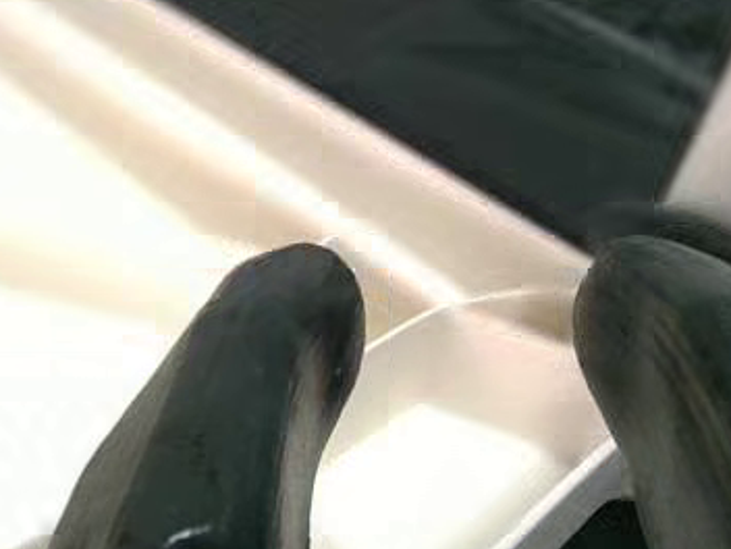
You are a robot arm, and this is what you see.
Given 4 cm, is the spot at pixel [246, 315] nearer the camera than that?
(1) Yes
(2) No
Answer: 2
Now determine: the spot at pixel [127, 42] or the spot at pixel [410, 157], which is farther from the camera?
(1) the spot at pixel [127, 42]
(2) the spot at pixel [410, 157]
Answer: 1
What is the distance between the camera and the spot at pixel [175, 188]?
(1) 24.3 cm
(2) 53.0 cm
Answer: 1
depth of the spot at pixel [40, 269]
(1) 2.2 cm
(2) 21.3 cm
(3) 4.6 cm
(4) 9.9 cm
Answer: 2
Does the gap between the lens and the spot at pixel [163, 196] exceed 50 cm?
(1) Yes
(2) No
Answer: 2
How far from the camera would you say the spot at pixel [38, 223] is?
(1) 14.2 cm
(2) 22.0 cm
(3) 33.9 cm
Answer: 2
